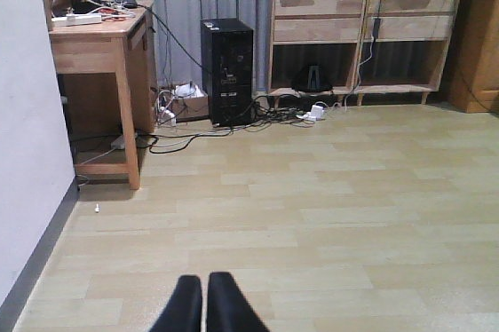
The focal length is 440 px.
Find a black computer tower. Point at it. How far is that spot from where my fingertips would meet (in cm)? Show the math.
Where the fingertips would meet: pixel (206, 304), depth ≈ 12.0 cm
Black computer tower: pixel (225, 37), depth ≈ 242.6 cm
Ahead = object depth − fingertip depth = 242.6 − 12.0 = 230.6 cm
Right of the fingertips ≈ 11.0 cm
Down from the fingertips ≈ -90.7 cm
Distance = √(ahead² + right² + down²) = √(230.6² + 11.0² + (-90.7)²) = 248.0 cm
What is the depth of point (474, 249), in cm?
146.5
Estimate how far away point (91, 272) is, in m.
1.573
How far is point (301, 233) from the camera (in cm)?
174.7
